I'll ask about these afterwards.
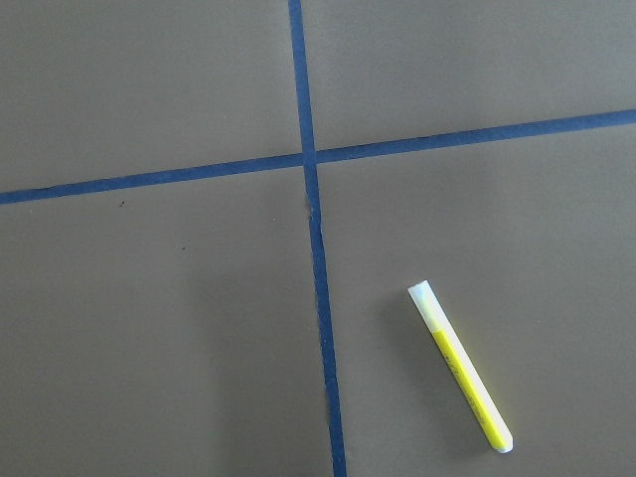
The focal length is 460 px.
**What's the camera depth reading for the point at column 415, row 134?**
The camera is 35.3 centimeters from the point at column 415, row 134.

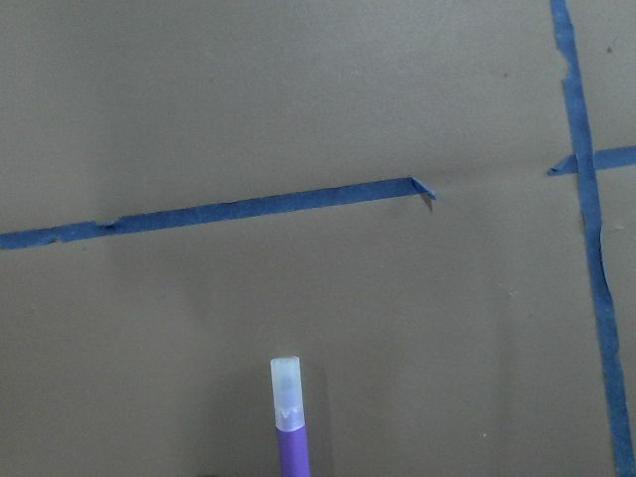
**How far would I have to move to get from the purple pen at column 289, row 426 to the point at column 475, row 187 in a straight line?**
Best guess: 16.1 centimeters.

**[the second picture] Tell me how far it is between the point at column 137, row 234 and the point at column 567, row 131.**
Just about 24.5 centimeters.

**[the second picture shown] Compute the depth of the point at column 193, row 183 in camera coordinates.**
26.2 centimeters from the camera.

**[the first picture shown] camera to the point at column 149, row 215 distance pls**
37.9 centimeters or so.

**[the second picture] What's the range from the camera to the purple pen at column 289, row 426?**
24.1 centimeters, roughly.

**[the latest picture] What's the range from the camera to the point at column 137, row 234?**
26.5 centimeters or so.

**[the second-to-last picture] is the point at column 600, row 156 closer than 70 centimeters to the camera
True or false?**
true

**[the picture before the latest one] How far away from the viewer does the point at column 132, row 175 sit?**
Roughly 38.2 centimeters.

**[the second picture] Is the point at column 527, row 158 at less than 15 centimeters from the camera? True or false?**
false

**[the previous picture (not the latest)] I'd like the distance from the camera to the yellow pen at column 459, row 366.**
33.5 centimeters.

